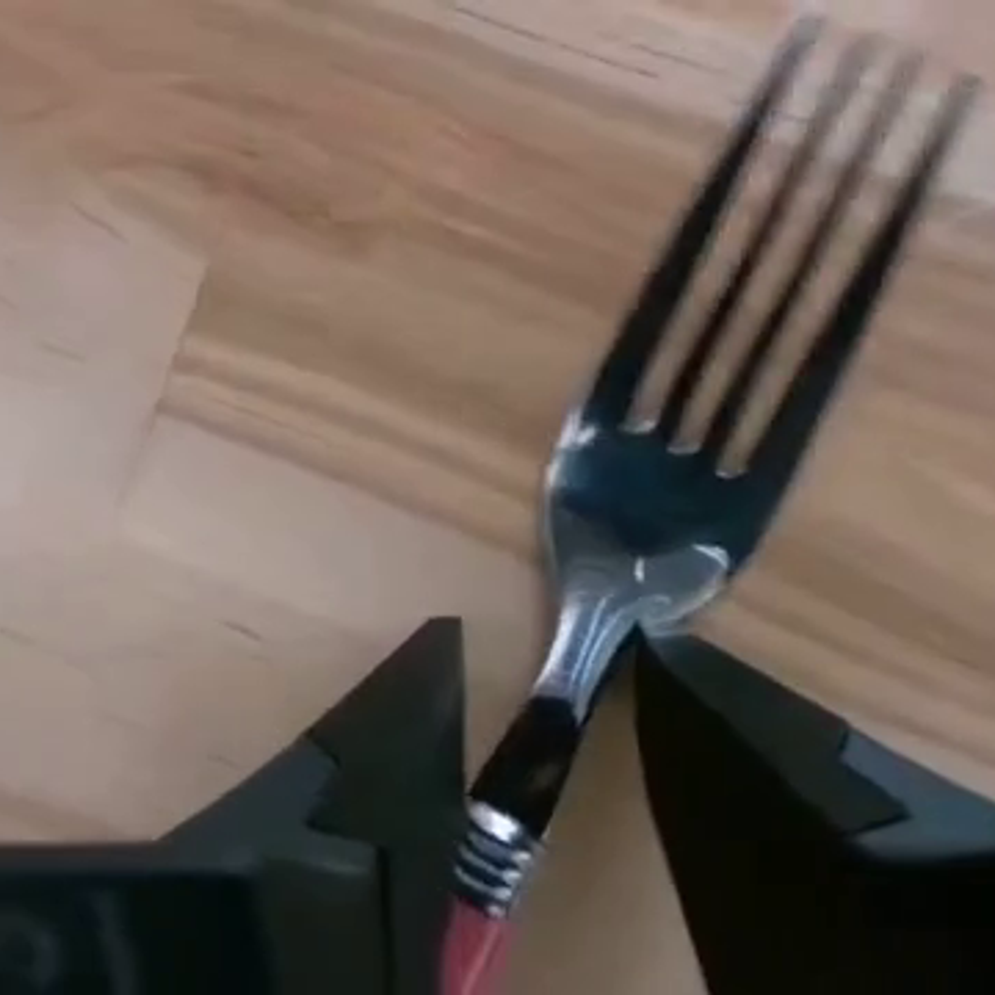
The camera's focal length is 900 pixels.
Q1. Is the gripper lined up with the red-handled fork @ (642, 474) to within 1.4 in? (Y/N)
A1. Y

